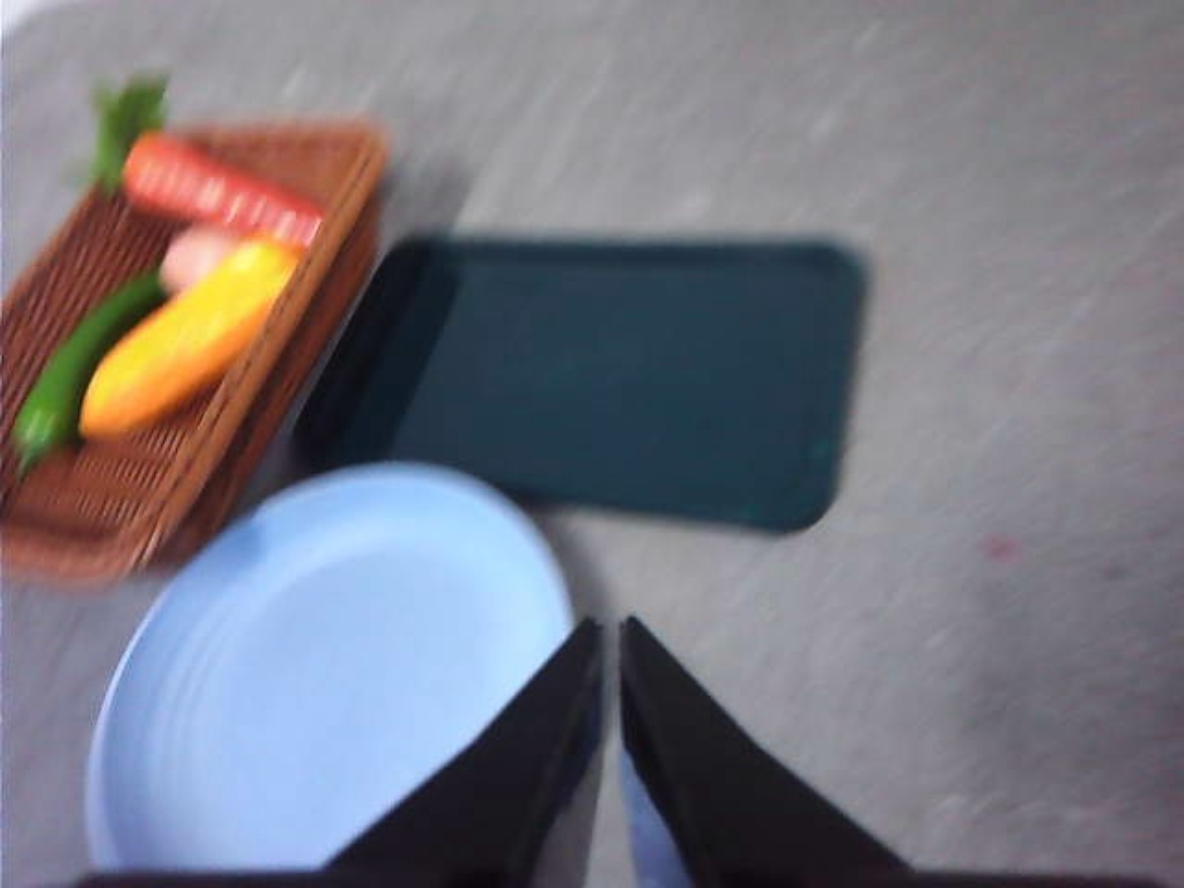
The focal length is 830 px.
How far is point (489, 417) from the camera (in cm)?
40.4
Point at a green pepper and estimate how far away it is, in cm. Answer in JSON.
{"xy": [47, 420], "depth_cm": 42.8}
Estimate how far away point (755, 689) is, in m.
0.305
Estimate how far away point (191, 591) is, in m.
0.361
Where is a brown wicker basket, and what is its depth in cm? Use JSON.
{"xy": [104, 507], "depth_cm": 42.2}
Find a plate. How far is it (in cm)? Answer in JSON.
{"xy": [346, 637], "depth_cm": 35.7}
